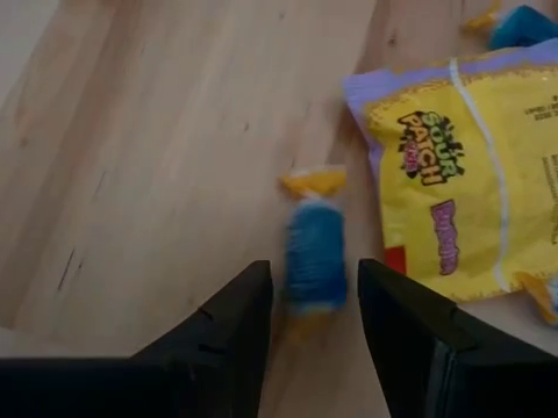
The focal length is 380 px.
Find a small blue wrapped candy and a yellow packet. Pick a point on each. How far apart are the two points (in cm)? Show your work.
Small blue wrapped candy: at (315, 251), depth ~ 10.6 cm
Yellow packet: at (481, 174), depth ~ 11.2 cm
Offset in the image plane ~ 5.5 cm
Depth offset = 11.2 - 10.6 = 0.6 cm
Total distance = sqrt(offset in the image plane**2 + depth offset**2) = sqrt(5.5**2 + 0.6**2) = 5.5 cm
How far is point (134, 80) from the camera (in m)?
0.110
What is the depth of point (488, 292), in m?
0.116
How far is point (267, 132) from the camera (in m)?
0.115
